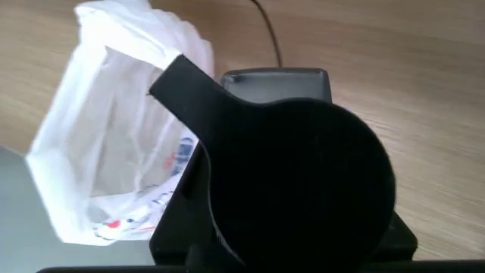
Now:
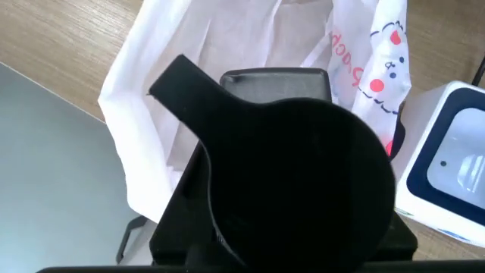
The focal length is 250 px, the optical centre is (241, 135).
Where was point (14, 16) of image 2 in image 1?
out of view
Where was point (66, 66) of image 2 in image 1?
[30, 129]
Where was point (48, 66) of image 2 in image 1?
[19, 131]
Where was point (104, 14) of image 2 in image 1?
[54, 90]
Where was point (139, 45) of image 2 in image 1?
[62, 112]
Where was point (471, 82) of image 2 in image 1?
hidden
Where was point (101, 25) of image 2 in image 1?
[53, 98]
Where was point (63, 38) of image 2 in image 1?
[28, 110]
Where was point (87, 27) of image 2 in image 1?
[44, 101]
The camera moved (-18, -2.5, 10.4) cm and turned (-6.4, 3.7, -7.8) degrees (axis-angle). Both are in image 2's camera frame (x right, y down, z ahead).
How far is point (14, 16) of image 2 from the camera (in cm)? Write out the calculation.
Same point in image 1: out of view, so can't triangulate
Estimated depth ~ 33.0 cm
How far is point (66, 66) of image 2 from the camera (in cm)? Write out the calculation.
Same point in image 1: (30, 129)
Lens distortion: small
Corrected for the turn = (30, 129) rotated by (6.4, -3.7, 7.8) degrees = (2, 68)
Shift in x = 2 - 66 = -64 px
Pixels from centre = 2 - 241 = -239 px
Depth = (focal length * move right - pixels from centre * move ahead) / shift = (250 * (-18) - (-239) * 10.4) / (-64) = (-4500 - (-2485.6)) / (-64) = -2014.4 / (-64) = 31.5 cm
